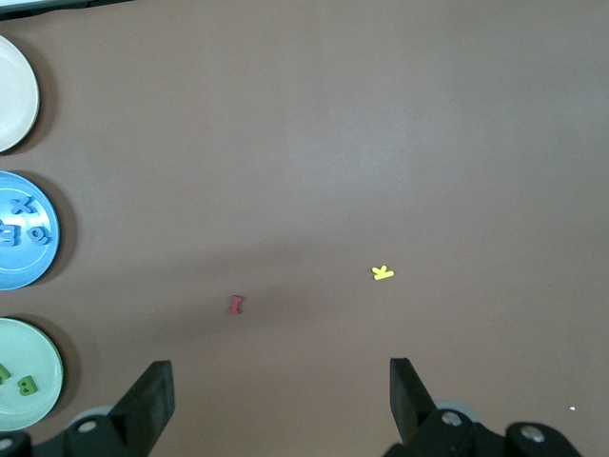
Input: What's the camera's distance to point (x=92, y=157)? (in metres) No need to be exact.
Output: Estimated at 0.61 metres.
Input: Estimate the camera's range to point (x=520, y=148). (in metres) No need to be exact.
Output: The depth is 0.61 metres.
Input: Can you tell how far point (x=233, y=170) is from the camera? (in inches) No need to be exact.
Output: Close to 24 inches.
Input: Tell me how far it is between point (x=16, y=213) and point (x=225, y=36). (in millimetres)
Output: ~457 millimetres
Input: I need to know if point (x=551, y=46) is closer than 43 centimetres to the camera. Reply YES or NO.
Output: NO
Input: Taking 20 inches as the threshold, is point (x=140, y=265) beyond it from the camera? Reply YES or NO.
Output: YES
